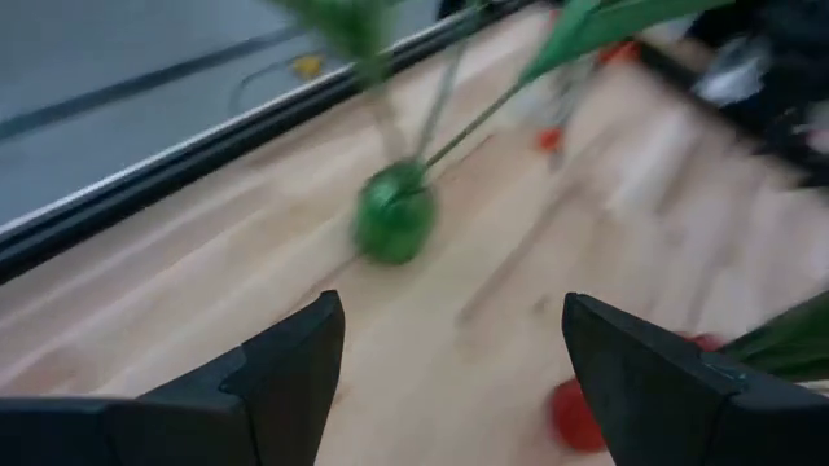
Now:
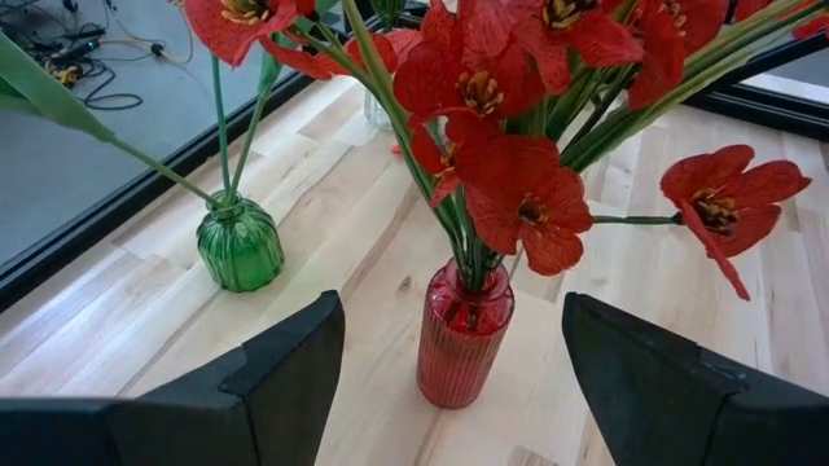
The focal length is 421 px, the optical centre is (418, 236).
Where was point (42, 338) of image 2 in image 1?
[173, 255]
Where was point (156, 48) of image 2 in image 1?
out of view
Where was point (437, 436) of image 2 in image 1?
out of view
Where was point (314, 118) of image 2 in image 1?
[457, 87]
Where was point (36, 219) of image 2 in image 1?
[78, 71]
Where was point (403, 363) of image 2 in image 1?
[531, 392]
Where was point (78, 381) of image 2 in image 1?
[208, 315]
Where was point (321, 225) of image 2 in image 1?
[460, 214]
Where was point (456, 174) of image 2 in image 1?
moved
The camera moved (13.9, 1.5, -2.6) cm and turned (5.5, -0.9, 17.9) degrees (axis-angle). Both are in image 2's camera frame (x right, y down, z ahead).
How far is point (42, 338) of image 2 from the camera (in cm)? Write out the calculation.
In image 1: (173, 255)
Lens distortion: small
With the camera's turn undone = (173, 255) rotated by (-5.5, 0.9, -17.9) degrees = (202, 369)
Disparity in x = 202 - 42 = 160 px
Pixels from centre = 202 - 418 = -216 px
Depth = (focal length * move right - pixels from centre * move ahead) / disparity = (421 * 13.9 - (-216) * (-2.6)) / 160 = (5851.9 - 561.6) / 160 = 5290.3 / 160 = 33.1 cm
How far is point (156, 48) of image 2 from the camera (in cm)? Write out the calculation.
In image 1: out of view, so can't triangulate
Depth: about 232.0 cm
